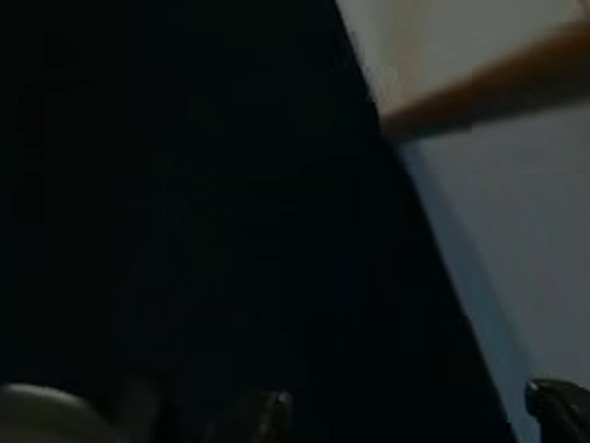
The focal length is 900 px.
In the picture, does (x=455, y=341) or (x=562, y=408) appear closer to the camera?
(x=562, y=408)

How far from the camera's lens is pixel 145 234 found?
1.474 ft

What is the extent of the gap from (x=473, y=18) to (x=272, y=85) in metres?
0.122

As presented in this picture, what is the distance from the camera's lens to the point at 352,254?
1.492ft

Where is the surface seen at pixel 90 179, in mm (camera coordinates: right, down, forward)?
(-104, -21, 456)

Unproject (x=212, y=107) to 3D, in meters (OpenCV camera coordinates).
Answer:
(-0.043, -0.059, 0.469)

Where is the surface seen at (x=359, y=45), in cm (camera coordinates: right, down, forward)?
(3.5, -9.5, 48.6)

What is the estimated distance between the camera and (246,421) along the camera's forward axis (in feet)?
0.294

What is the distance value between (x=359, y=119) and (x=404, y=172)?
0.037 m

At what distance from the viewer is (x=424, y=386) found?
1.452ft

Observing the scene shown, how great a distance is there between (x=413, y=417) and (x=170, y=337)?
12.7 cm

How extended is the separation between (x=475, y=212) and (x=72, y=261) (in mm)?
209

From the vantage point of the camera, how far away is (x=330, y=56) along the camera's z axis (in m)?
0.482

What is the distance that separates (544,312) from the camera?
46.3 centimetres

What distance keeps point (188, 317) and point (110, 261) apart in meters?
0.048

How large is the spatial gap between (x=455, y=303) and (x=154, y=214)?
16.1 centimetres

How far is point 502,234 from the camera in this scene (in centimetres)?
46.8

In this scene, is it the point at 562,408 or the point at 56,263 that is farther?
the point at 56,263

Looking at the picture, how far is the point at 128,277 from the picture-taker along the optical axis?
442 millimetres

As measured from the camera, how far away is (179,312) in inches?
17.25
